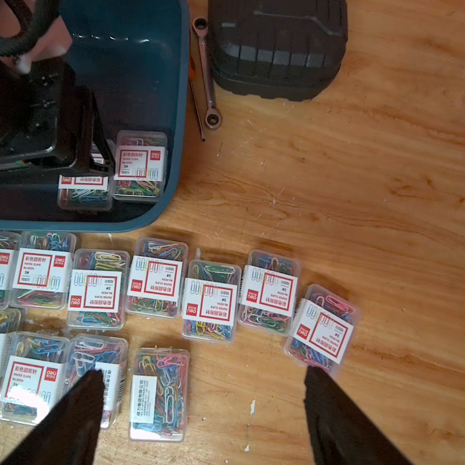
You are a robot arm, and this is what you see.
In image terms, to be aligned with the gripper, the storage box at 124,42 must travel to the right.
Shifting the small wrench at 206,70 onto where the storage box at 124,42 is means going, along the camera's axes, 9.8 cm to the left, 3.5 cm up and 0.5 cm forward.
